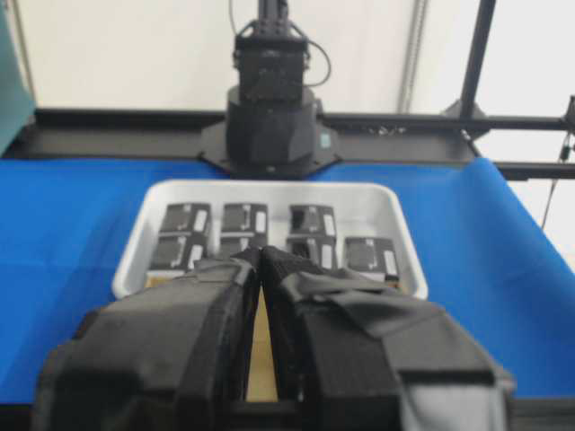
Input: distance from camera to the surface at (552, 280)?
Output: About 584 mm.
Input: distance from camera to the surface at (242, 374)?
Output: About 99 mm.
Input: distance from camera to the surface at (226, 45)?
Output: About 1212 mm.
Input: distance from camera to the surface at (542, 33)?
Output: About 1218 mm.
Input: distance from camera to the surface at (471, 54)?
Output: About 882 mm.
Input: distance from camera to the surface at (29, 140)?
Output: About 820 mm.
